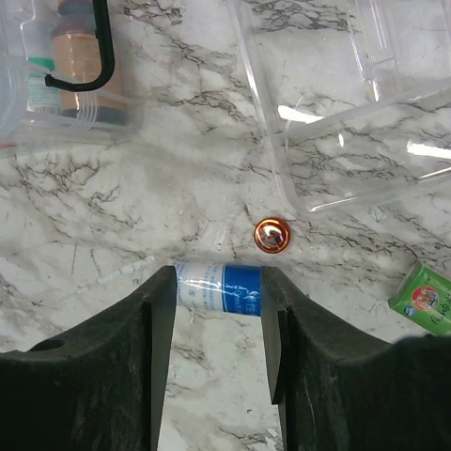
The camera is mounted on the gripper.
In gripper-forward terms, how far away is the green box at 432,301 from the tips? The green box at 432,301 is 2 centimeters ahead.
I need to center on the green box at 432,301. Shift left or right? Pretty sure it's right.
